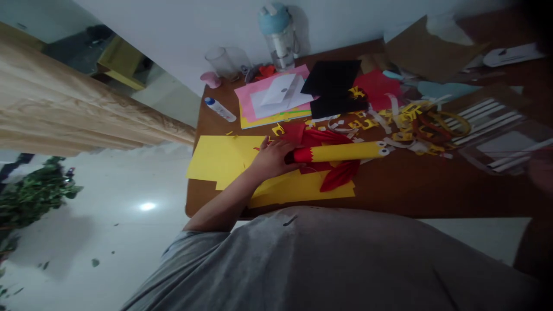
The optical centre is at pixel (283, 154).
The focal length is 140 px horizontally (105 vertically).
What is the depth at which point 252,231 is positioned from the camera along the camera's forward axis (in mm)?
238

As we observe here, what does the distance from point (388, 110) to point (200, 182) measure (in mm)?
642

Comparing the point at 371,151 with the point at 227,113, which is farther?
the point at 227,113

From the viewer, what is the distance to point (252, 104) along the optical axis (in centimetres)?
49.8

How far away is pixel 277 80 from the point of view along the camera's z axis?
47.8cm

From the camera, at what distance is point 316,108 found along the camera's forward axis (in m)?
0.434

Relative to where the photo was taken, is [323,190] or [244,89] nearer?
[323,190]

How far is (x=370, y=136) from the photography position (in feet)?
1.240

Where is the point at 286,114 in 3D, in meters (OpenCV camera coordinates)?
(0.009, -0.176, 0.455)

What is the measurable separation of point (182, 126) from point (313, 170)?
80.7 cm

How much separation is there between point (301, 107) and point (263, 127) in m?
0.154

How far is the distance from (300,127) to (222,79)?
462 millimetres

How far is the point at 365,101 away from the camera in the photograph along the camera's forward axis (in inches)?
14.90

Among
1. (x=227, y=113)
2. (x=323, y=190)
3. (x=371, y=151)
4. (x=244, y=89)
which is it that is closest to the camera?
(x=371, y=151)

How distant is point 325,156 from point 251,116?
324 mm

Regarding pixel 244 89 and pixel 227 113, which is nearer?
pixel 227 113

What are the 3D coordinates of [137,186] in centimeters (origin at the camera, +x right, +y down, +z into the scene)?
(-212.9, 61.1, 197.2)

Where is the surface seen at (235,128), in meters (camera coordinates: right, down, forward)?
(-0.173, -0.120, 0.482)

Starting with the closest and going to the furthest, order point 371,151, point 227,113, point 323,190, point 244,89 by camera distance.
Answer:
point 371,151 → point 323,190 → point 227,113 → point 244,89

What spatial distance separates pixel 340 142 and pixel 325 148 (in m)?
0.077

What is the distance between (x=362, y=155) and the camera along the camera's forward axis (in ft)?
1.058

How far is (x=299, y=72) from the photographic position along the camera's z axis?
18.90 inches

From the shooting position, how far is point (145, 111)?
23.96 inches
